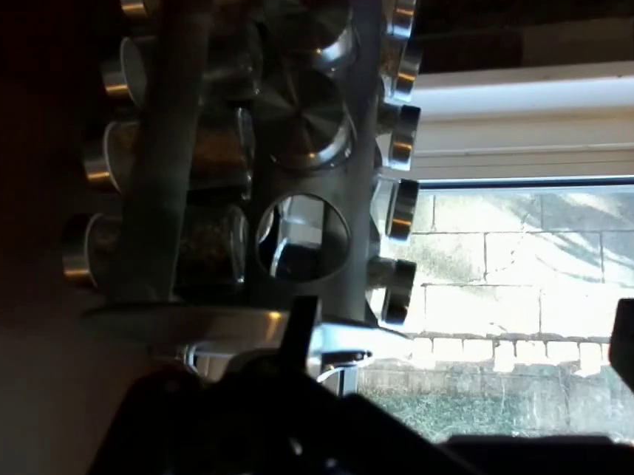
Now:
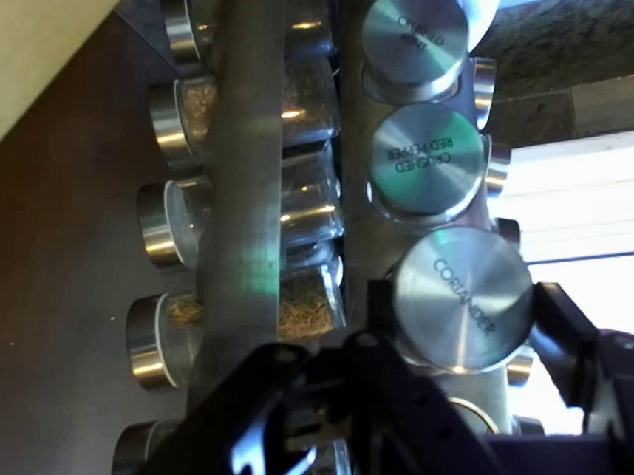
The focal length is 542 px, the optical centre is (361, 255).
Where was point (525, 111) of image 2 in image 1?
[483, 43]
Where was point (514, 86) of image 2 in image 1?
[475, 17]
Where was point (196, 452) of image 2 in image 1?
on the gripper
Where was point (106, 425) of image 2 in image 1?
hidden
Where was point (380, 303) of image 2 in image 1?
moved
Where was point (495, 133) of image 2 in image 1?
[453, 60]
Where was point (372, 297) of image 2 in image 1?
moved
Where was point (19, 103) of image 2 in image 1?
out of view
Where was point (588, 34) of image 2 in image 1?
out of view
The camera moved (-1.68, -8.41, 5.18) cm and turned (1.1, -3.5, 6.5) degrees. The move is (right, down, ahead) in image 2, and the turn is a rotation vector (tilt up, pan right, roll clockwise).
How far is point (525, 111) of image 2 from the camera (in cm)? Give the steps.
Match in image 1: (483, 43)
Lens distortion: small
Without the rotation = (483, 43) rotated by (-1.1, 3.5, -6.5) degrees = (493, 38)
Parallax in y = 38 - 111 = -73 px
Pixels from centre = 38 - 255 = -217 px
Depth = (focal length * move down - pixels from centre * move ahead) / parallax = (542 * (-8.41) - (-217) * 5.18) / (-73) = (-4558.22 - (-1124.06)) / (-73) = -3434.16 / (-73) = 47.0 cm
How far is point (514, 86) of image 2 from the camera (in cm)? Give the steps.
Match in image 1: (475, 17)
Lens distortion: small
Without the rotation = (475, 17) rotated by (-1.1, 3.5, -6.5) degrees = (481, 13)
Parallax in y = 13 - 86 = -73 px
Pixels from centre = 13 - 255 = -242 px
Depth = (focal length * move down - pixels from centre * move ahead) / parallax = (542 * (-8.41) - (-242) * 5.18) / (-73) = (-4558.22 - (-1253.56)) / (-73) = -3304.66 / (-73) = 45.3 cm
